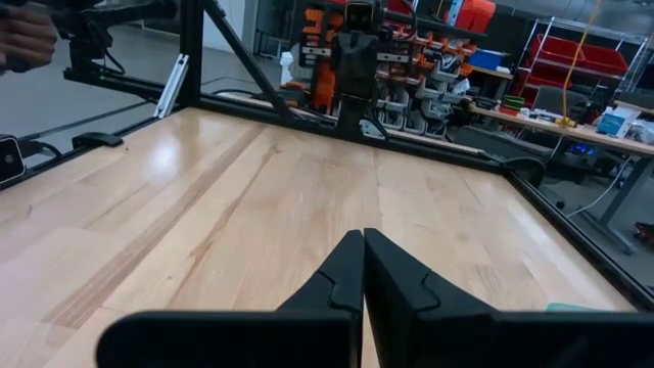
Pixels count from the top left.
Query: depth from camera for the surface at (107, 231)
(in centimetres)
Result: 32.6 cm
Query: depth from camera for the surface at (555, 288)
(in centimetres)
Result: 39.4 cm
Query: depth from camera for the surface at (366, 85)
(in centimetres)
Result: 68.4 cm
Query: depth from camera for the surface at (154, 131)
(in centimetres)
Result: 57.0 cm
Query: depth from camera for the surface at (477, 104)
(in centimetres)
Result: 230.4 cm
